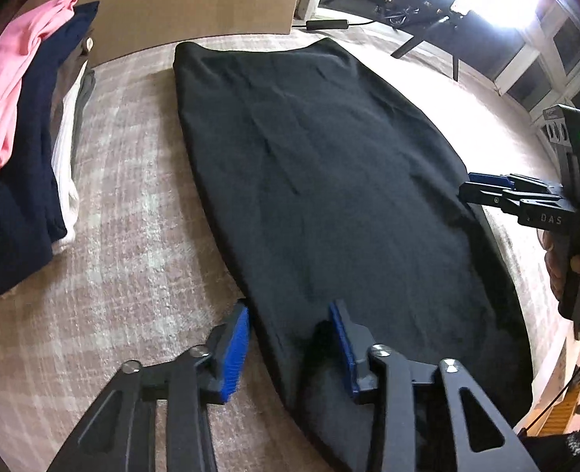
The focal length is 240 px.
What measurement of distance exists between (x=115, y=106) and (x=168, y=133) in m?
0.089

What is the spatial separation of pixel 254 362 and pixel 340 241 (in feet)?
0.277

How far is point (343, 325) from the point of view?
95 millimetres

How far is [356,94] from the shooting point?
20.0cm

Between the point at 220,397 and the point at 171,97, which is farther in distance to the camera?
the point at 171,97

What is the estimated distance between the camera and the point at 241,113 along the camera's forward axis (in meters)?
0.161

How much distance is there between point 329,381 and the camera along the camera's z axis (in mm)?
107

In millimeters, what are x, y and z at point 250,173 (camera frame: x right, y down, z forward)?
(-24, -39, 145)

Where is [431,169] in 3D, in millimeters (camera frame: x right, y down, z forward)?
(126, -60, 180)

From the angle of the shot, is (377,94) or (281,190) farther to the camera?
(377,94)

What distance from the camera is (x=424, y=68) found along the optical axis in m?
0.331

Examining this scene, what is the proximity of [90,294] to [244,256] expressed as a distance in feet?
0.341

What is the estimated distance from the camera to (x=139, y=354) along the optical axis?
103 millimetres

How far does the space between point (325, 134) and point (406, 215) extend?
8.4 centimetres

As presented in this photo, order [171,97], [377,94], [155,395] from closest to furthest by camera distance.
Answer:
[155,395], [171,97], [377,94]

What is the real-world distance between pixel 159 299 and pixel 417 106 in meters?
0.340

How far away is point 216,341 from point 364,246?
0.328 feet

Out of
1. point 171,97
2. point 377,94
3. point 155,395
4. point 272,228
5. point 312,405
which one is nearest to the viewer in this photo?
point 155,395

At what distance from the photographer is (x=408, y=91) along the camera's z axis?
0.842ft

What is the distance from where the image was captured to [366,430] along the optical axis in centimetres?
9.7

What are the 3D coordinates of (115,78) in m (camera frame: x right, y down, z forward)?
(-0.200, -0.182, 0.173)

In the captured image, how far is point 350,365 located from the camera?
0.237ft

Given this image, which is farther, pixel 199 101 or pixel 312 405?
pixel 199 101
